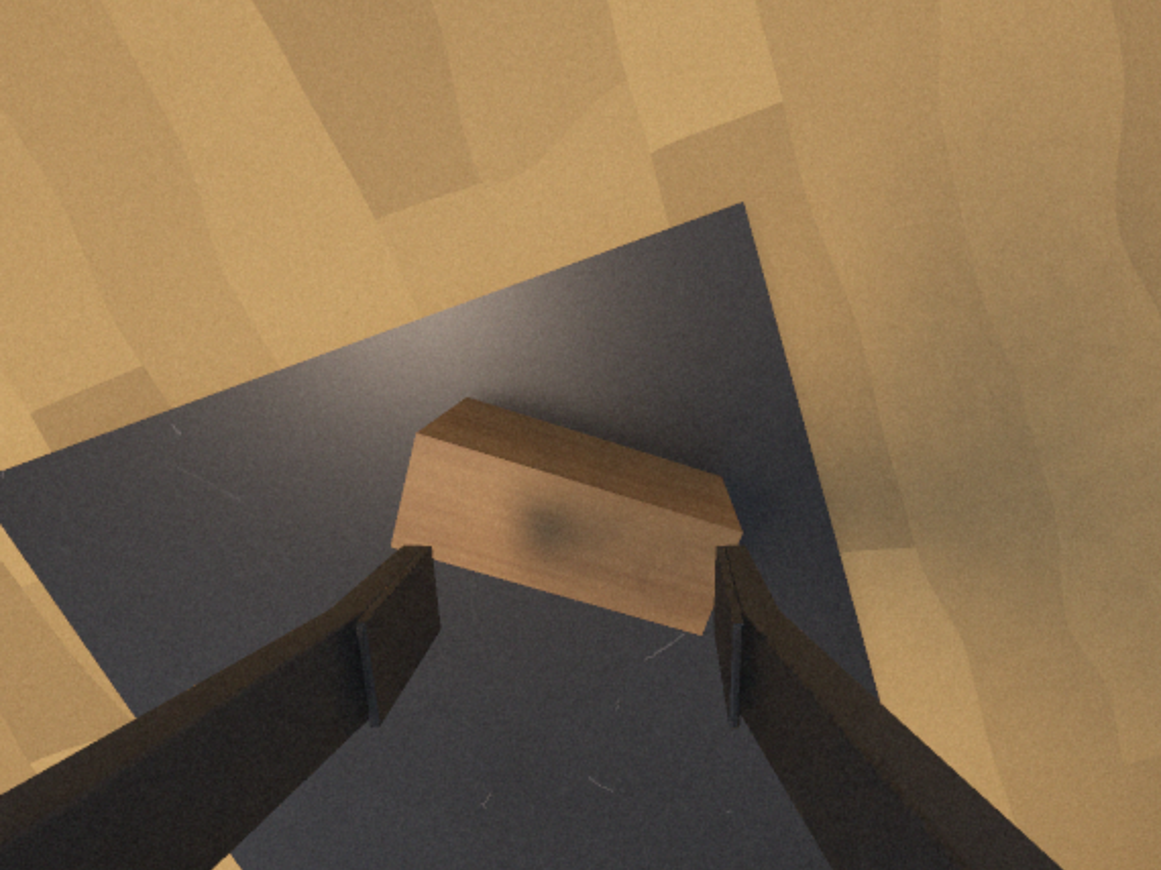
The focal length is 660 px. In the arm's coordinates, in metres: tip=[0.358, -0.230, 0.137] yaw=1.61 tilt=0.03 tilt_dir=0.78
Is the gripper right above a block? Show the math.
Block: at (567, 514)
Where the gripper would land: (590, 518)
Offset right in the image ≈ -0.007 m
Offset up in the image ≈ 0.001 m
Image right, in the arm's axes = (cos(yaw), sin(yaw)) = (cos(1.61), sin(1.61)) = (-0.039, 0.999)
Image up, in the arm's axes = (-sin(yaw), cos(yaw)) = (-0.999, -0.039)
Move = offset right × image right + offset up × image up = -0.007 × (-0.039, 0.999) + 0.001 × (-0.999, -0.039) = (-0.001, -0.007) m
Target = tip + move = (0.358, -0.230) + (-0.001, -0.007) = (0.357, -0.237) m
Distance to move = √((-0.001)² + (-0.007)²) = 0.007 m
Lined up (within 0.02 m)? 0.007 < 0.02, so yes
